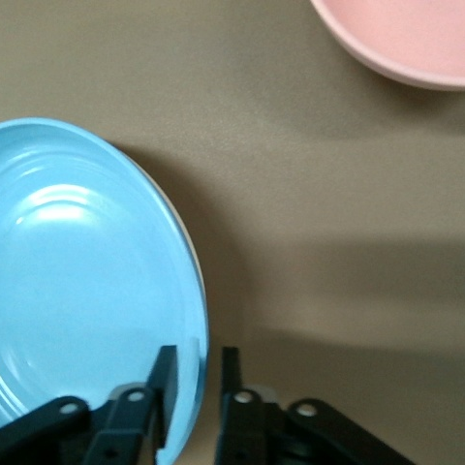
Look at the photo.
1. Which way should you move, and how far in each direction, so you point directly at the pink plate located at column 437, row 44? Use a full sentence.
The in-plane displacement between the gripper axis and the pink plate located at column 437, row 44 amounts to 10.6 centimeters right and 14.4 centimeters up.
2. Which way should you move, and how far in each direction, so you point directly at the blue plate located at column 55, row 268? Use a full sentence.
The in-plane displacement between the gripper axis and the blue plate located at column 55, row 268 amounts to 8.3 centimeters left and 3.5 centimeters up.
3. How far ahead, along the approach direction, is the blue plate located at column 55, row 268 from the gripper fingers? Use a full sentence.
In the pointing direction, the distance still to close between the jaws and the blue plate located at column 55, row 268 is 4.8 centimeters.
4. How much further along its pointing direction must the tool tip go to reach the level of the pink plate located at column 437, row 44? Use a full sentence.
Along the gripper's pointing direction, the pink plate located at column 437, row 44 lies ahead of the fingertips by 1.8 centimeters.
